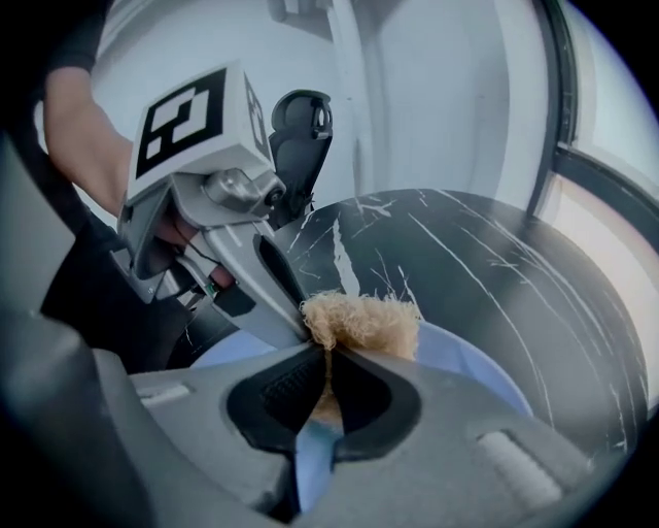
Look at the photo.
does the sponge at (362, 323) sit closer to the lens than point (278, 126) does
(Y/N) Y.
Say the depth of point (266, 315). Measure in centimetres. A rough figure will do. That's 8 centimetres.
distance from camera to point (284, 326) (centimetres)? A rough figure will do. The camera is 8 centimetres from point (284, 326).
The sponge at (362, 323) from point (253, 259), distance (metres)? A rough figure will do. Close to 0.08 metres.
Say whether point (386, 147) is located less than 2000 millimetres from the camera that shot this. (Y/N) Y.
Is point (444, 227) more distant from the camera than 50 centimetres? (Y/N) N.
